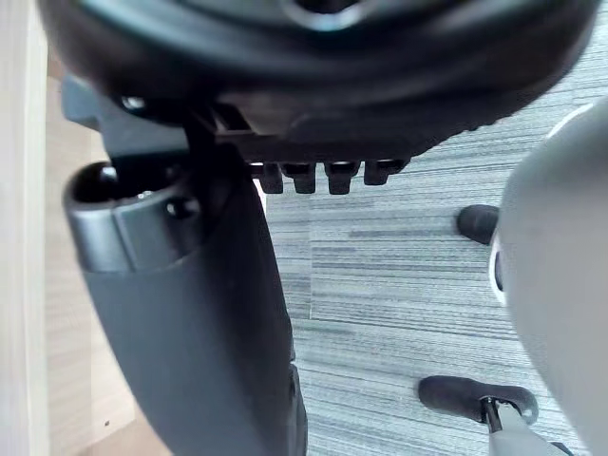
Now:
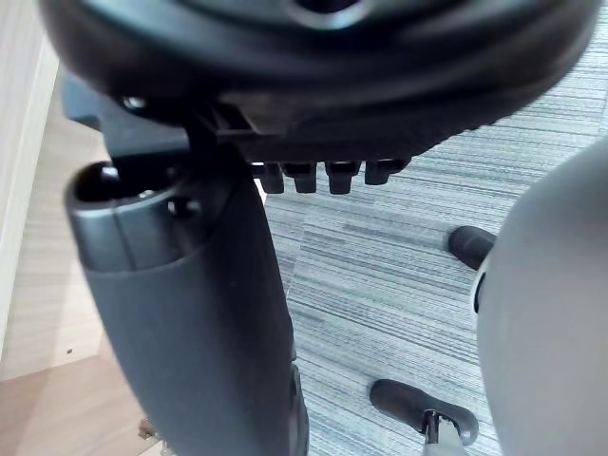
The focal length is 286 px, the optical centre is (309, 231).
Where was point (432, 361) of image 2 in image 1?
[473, 347]
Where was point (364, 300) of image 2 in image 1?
[389, 302]
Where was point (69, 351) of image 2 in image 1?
[107, 423]
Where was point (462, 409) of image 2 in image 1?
[516, 389]
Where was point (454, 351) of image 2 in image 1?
[493, 332]
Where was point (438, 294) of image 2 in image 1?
[461, 278]
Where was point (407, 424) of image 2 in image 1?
[464, 417]
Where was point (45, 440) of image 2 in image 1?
out of view
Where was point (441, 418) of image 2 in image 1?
[498, 403]
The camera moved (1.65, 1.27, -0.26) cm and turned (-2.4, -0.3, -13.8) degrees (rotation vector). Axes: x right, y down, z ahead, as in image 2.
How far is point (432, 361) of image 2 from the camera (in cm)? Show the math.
Same point in image 1: (473, 347)
Lens distortion: small
Corrected for the turn = (473, 347) rotated by (2.4, 0.3, 13.8) degrees = (441, 369)
Shift in x = 441 - 432 = 9 px, too small to triangulate
Estimated depth ≈ 55.1 cm
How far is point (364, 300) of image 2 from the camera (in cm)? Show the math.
Same point in image 1: (389, 302)
Lens distortion: small
Corrected for the turn = (389, 302) rotated by (2.4, 0.3, 13.8) degrees = (372, 307)
Shift in x = 372 - 364 = 8 px, too small to triangulate
Estimated depth ≈ 60.3 cm
